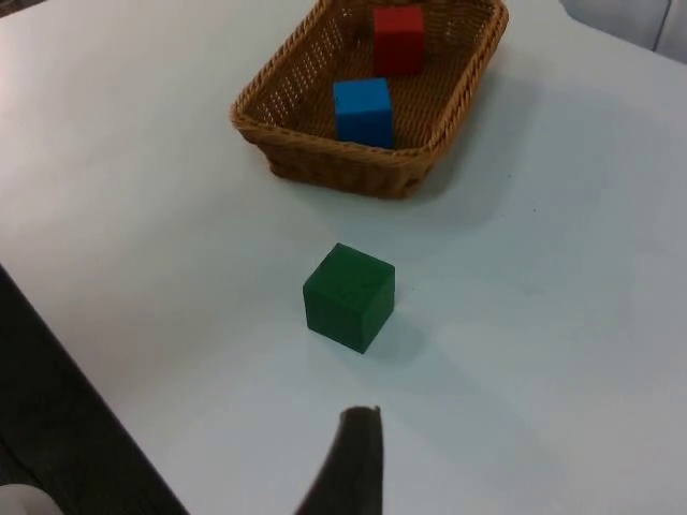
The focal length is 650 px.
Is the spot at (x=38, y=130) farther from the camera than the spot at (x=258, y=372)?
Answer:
yes
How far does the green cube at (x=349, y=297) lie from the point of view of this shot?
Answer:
about 44.9 centimeters
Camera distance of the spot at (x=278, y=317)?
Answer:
about 50.1 centimeters
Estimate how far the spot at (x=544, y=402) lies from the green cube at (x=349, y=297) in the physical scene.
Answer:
about 14.9 centimeters
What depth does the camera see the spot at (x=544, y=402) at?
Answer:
about 44.3 centimeters
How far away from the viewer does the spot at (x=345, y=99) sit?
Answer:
about 57.7 centimeters
